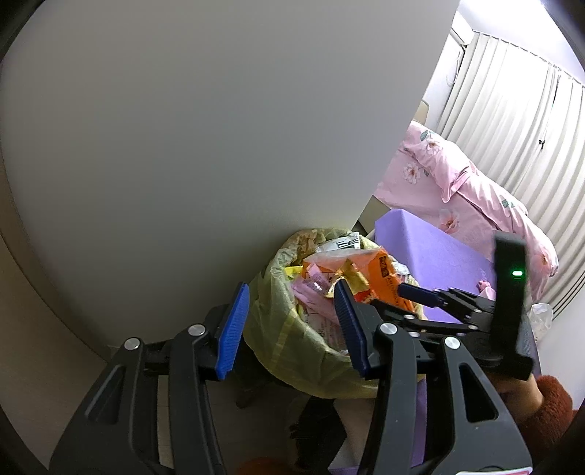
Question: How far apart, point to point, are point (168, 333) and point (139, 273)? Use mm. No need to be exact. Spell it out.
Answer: two hundred forty-six millimetres

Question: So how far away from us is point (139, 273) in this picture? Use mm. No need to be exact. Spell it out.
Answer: two hundred eighty-two millimetres

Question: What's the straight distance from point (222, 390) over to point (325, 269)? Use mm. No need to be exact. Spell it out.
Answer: five hundred forty-eight millimetres

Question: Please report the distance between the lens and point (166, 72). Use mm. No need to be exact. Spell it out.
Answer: one hundred thirty-one millimetres

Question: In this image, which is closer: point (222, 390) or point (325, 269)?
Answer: point (325, 269)

